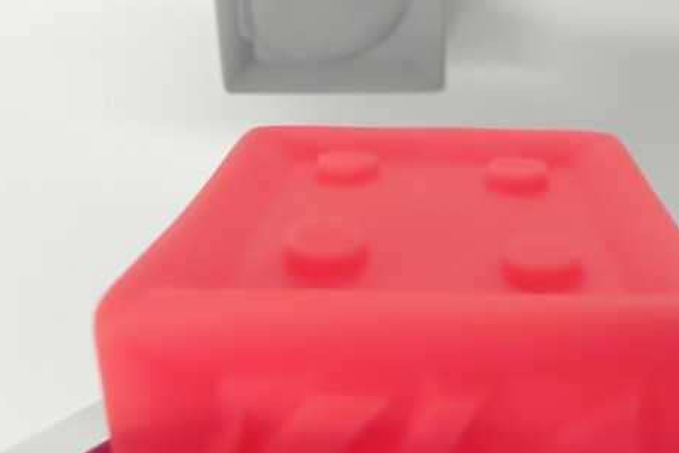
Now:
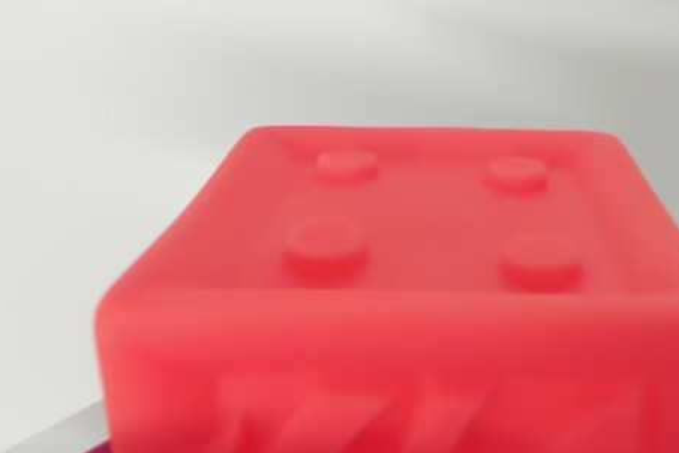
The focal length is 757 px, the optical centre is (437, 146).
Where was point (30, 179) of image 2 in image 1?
hidden
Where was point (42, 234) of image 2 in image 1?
hidden
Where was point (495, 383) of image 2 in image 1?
moved
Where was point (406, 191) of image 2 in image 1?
moved
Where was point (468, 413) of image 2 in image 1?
moved
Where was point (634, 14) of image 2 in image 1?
out of view
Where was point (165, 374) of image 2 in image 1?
on the gripper
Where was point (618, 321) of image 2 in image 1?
on the gripper
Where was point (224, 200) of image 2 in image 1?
on the gripper
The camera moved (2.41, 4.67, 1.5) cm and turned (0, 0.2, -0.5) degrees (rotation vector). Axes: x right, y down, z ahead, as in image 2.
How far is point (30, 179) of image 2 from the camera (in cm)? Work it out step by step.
Same point in image 1: hidden, so can't triangulate
Depth ≈ 24.5 cm
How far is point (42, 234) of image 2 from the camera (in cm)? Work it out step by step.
Same point in image 1: hidden, so can't triangulate
Depth ≈ 25.0 cm
